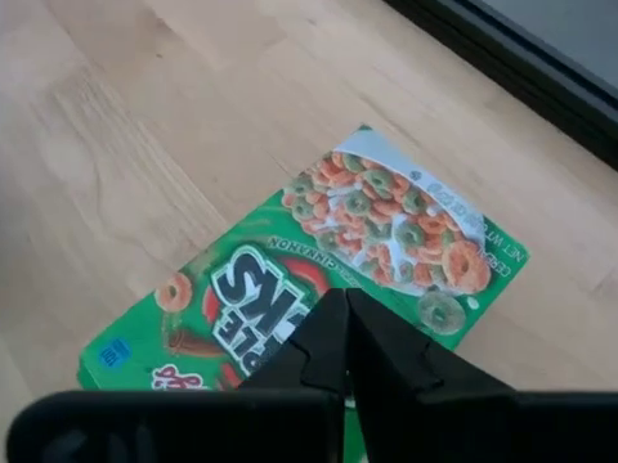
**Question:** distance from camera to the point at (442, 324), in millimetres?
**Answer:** Its depth is about 116 mm.

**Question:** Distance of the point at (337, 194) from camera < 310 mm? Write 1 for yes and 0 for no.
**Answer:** 1

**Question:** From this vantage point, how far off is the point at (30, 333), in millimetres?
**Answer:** Depth: 152 mm.

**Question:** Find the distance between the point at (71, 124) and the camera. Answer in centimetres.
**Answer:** About 19.8 cm.

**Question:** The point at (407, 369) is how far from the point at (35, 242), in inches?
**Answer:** About 6.6 in apart.

